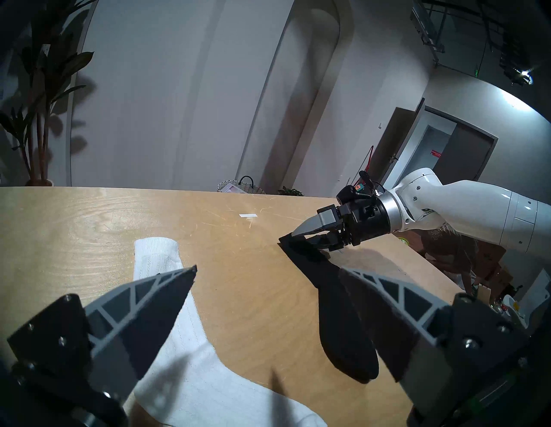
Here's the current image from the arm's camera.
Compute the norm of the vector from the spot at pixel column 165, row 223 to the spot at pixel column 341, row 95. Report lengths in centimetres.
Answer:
237.6 centimetres
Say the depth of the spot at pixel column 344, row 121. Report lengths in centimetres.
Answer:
237.6 centimetres
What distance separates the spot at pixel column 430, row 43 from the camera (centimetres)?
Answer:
276.9 centimetres
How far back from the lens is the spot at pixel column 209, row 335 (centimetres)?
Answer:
21.4 centimetres
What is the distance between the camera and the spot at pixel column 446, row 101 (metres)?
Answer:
3.193 metres
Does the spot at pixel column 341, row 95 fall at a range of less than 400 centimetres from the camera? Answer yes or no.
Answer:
Yes
